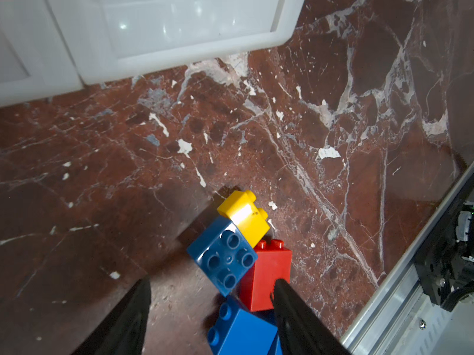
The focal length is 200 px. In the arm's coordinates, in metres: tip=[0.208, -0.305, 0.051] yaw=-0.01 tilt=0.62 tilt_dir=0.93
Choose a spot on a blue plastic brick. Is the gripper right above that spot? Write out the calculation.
Blue plastic brick: at (221, 252)
Going straight down, the gripper lands at: (196, 270)
Error right in the picture ≈ 0.016 m
Error up in the picture ≈ 0.008 m
Picture right, in the arm's axes = (cos(yaw), sin(yaw)) = (cos(-0.01), sin(-0.01)) = (1.000, -0.010)
Picture up, in the arm's axes = (-sin(yaw), cos(yaw)) = (0.010, 1.000)
Move = error right × picture right + error up × picture up = 0.016 × (1.000, -0.010) + 0.008 × (0.010, 1.000) = (0.016, 0.008) m
Goal = tip + move = (0.208, -0.305) + (0.016, 0.008) = (0.224, -0.297) m
Length of the move = √(0.016² + 0.008²) = 0.018 m
Lined up (within 0.02 m)? 0.018 < 0.02, so yes
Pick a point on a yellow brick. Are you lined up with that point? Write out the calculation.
Yellow brick: at (237, 209)
Going straight down, the gripper lands at: (196, 270)
Error right in the picture ≈ 0.029 m
Error up in the picture ≈ 0.031 m
Picture right, in the arm's axes = (cos(yaw), sin(yaw)) = (cos(-0.01), sin(-0.01)) = (1.000, -0.010)
Picture up, in the arm's axes = (-sin(yaw), cos(yaw)) = (0.010, 1.000)
Move = error right × picture right + error up × picture up = 0.029 × (1.000, -0.010) + 0.031 × (0.010, 1.000) = (0.029, 0.031) m
Goal = tip + move = (0.208, -0.305) + (0.029, 0.031) = (0.237, -0.274) m
Length of the move = √(0.029² + 0.031²) = 0.042 m
Lined up (within 0.02 m)? 0.042 ≥ 0.02, so no
